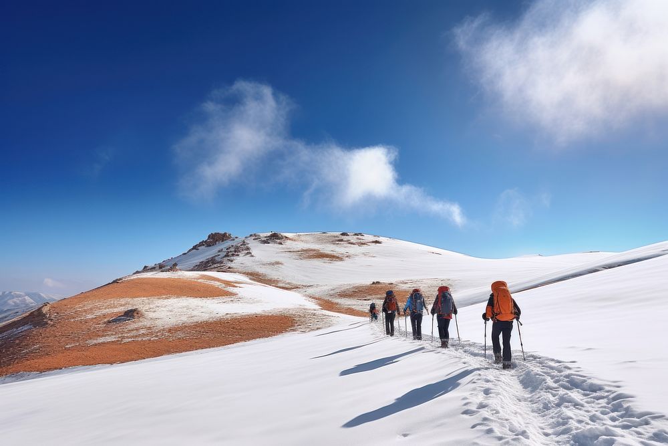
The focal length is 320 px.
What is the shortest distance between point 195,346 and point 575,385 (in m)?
20.1

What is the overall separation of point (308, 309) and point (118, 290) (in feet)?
63.4

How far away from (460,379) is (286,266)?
233ft

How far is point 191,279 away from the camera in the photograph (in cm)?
4259

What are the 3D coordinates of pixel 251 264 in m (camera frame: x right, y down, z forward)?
(-18.95, 9.52, 74.31)

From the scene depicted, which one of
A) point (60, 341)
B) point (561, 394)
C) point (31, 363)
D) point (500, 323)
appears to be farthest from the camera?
point (60, 341)

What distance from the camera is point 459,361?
7.66 m

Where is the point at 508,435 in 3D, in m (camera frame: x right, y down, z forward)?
(2.01, 2.45, 3.73)

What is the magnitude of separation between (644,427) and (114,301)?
34.7 metres

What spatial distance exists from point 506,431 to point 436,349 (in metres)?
6.16

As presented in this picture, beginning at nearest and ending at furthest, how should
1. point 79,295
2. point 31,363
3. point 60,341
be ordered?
point 31,363 → point 60,341 → point 79,295

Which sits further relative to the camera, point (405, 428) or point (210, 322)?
point (210, 322)

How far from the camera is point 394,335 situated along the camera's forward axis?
14766mm

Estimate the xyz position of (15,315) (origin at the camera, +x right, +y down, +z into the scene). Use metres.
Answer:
(-48.74, 14.22, 49.53)

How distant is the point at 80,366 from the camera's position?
1686 centimetres

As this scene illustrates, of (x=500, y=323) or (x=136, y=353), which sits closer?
(x=500, y=323)

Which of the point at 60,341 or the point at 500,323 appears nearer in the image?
the point at 500,323

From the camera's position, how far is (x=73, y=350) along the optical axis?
64.7 feet

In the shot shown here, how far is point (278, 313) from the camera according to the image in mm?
28859

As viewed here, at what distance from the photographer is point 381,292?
46688 mm

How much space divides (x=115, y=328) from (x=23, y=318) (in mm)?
11932

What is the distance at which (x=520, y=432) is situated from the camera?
3811mm

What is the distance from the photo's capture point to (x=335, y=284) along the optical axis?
57.3m
